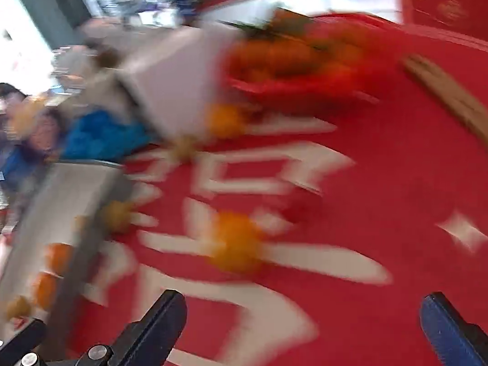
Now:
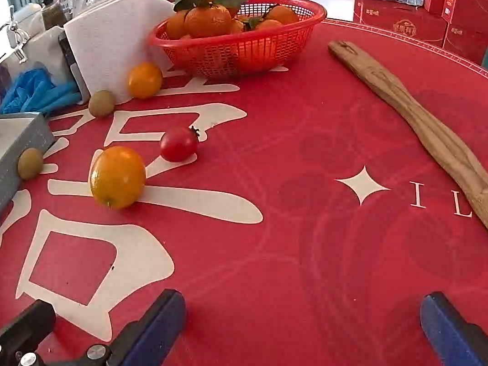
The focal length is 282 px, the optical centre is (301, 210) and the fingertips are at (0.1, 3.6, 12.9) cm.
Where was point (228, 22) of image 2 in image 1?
[309, 57]
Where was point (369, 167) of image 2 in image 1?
[467, 211]
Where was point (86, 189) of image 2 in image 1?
[194, 246]
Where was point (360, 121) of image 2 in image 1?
[451, 157]
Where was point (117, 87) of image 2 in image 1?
[195, 129]
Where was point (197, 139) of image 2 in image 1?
[301, 189]
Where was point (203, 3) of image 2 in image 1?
[273, 36]
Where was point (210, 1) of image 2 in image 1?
[277, 32]
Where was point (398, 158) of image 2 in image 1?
out of view
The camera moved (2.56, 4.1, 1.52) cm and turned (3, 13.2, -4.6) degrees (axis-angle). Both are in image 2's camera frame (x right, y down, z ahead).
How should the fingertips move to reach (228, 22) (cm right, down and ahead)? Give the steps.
In image 1: (309, 57)
Lens distortion: too large to triangulate
Depth by eye ≈ 19.6 cm
Right of the camera ≈ -6.2 cm
Down from the camera ≈ -16.1 cm
Offset = (right, down, depth) - fingertips = (-6.2, -16.1, 19.6) - (0.1, 3.6, 12.9) = (-6.3, -19.7, 6.7) cm
Between the fingers? no
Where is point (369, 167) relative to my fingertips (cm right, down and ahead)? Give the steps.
In image 1: (467, 211)
Lens distortion: noticeable, but triangulation still works here
Corrected for the turn = (467, 211) rotated by (-3, -13.2, 4.6) degrees = (388, 235)
Parallax in y = 235 - 167 = 68 px
Pixels from centre = 235 - 210 = 25 px
Depth = (focal length · move down - pixels from centre · move ahead) / parallax = (282 · 4.1 - 25 · 1.52) / 68 = (1156.2 - 38) / 68 = 1118.2 / 68 = 16.4 cm
Right of the camera = (x - centre x) · depth / focal length = (369 - 301) · 16.4 / 282 = 4.0 cm
Down from the camera = (y - centre y) · depth / focal length = (167 - 210) · 16.4 / 282 = -2.5 cm
Offset = (right, down, depth) - fingertips = (4.0, -2.5, 16.4) - (0.1, 3.6, 12.9) = (3.9, -6.1, 3.5) cm
Between the fingers? no
